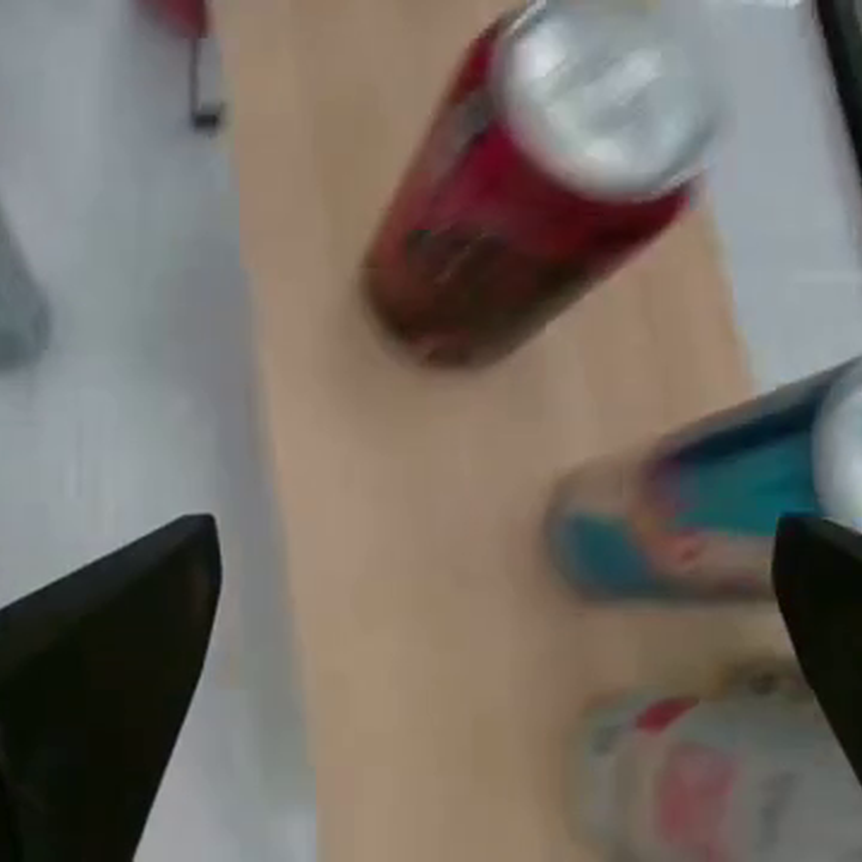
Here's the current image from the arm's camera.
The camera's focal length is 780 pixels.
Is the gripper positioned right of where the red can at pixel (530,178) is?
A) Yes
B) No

B

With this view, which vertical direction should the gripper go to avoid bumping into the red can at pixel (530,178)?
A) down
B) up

A

